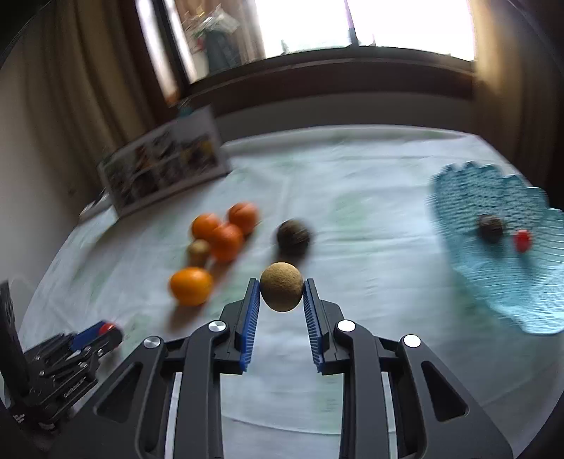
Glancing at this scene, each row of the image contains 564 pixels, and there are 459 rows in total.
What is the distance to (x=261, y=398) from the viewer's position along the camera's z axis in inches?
4.89

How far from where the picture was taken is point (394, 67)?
1.571 ft

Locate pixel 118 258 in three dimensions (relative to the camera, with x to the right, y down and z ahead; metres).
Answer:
(-0.271, 0.045, 0.291)

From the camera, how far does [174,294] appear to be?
184mm

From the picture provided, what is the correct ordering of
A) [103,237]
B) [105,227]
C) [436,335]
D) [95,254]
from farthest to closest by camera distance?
[105,227], [103,237], [95,254], [436,335]

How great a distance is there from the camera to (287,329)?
0.531 feet

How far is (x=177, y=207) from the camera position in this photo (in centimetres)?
35.6

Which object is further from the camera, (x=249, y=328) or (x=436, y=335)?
(x=436, y=335)

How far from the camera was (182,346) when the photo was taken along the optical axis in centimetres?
6.8

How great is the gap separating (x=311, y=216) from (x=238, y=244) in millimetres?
92

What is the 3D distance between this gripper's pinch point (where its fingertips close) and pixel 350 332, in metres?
0.063

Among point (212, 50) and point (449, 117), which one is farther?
point (212, 50)

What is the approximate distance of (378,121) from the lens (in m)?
0.614

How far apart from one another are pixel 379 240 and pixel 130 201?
474 mm

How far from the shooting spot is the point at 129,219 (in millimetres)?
387

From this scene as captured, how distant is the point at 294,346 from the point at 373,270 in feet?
0.314

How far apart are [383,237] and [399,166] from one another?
163 mm

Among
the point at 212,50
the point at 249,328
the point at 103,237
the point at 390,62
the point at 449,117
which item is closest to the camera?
the point at 249,328

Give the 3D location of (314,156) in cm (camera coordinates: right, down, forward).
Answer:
(6.3, -13.3, 36.6)

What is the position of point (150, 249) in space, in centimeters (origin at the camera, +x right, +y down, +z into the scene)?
(-19.5, 2.6, 28.6)

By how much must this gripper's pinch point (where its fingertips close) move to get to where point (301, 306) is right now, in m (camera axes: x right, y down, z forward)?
(0.017, 0.026, 0.046)

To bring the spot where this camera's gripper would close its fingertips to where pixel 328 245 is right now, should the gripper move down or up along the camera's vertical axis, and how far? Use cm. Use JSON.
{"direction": "up", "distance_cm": 2.3}

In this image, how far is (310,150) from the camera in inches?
15.26

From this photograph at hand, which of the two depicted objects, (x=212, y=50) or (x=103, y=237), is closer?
(x=103, y=237)

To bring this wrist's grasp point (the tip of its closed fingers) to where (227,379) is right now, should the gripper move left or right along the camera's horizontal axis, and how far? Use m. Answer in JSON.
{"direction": "left", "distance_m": 0.042}

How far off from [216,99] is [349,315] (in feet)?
2.593

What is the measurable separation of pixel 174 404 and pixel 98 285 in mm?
245
